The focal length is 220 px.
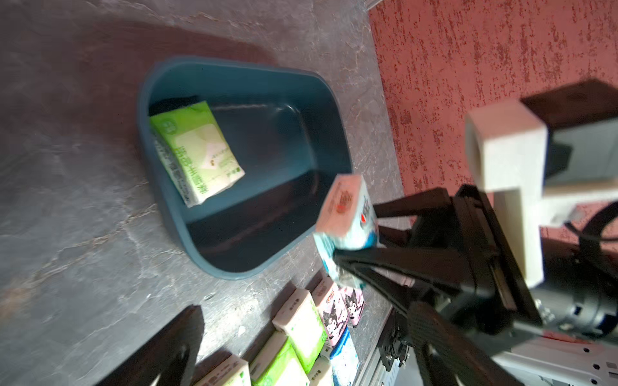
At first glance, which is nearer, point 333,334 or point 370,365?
point 333,334

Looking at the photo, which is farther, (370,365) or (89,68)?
(370,365)

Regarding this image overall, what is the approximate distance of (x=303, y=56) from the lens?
0.36m

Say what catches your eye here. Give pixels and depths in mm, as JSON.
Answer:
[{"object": "box", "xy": [234, 272], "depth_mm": 165}]

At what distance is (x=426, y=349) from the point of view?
0.278 feet

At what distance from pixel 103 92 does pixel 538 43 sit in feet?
2.53

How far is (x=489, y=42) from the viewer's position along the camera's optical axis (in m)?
0.52

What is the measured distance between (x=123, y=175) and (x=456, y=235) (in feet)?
0.83

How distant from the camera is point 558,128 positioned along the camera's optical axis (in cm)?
7.9

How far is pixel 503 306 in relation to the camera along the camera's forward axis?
0.367 ft

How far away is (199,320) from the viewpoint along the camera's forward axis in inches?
3.68

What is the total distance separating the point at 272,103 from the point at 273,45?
0.09 m

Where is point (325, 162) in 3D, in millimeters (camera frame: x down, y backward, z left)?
(-42, -338, -30)

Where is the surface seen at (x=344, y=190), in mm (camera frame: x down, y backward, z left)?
(-1, -151, -27)

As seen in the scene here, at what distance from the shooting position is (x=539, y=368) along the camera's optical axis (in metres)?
0.32

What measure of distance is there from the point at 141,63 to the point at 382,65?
666 mm

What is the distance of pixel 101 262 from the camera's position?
0.522 ft

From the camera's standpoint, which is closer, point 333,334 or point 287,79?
point 287,79
